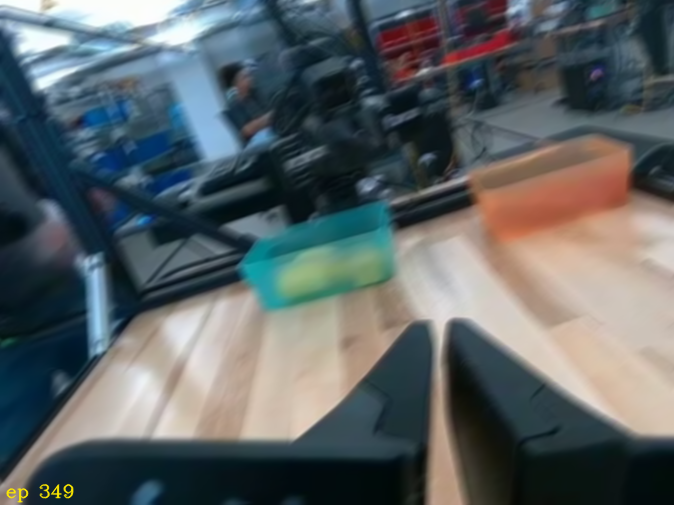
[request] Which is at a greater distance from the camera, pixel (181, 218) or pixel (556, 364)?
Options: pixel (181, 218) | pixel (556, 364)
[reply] pixel (181, 218)
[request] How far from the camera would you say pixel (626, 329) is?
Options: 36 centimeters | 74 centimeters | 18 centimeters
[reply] 36 centimeters
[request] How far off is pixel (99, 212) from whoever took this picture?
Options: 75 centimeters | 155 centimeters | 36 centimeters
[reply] 75 centimeters
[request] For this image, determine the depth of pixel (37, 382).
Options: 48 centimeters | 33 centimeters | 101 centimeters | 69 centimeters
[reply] 69 centimeters
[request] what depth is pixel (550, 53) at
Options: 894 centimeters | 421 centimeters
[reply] 421 centimeters
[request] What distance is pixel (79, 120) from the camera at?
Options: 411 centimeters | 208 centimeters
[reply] 411 centimeters
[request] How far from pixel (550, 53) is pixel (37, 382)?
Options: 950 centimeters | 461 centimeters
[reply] 461 centimeters
